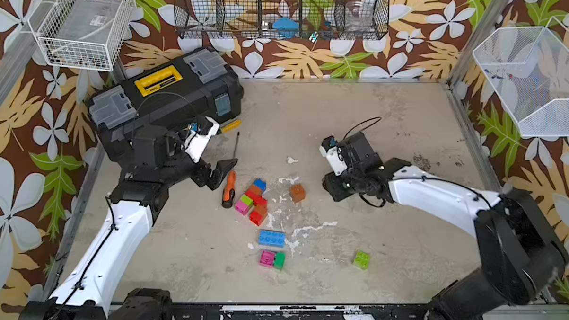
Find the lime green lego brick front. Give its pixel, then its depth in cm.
(362, 260), 83.7 cm
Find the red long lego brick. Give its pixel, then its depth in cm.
(257, 199), 92.3 cm
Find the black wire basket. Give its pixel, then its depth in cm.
(304, 1), 98.7 cm
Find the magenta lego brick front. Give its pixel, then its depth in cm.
(266, 259), 83.5 cm
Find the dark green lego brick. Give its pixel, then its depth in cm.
(279, 260), 83.5 cm
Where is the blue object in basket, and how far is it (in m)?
(286, 27), 0.961 m
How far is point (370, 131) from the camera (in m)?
1.09
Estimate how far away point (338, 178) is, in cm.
82.1
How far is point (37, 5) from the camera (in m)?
0.80
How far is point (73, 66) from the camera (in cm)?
81.5
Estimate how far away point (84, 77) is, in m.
1.04
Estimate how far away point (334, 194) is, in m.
0.81
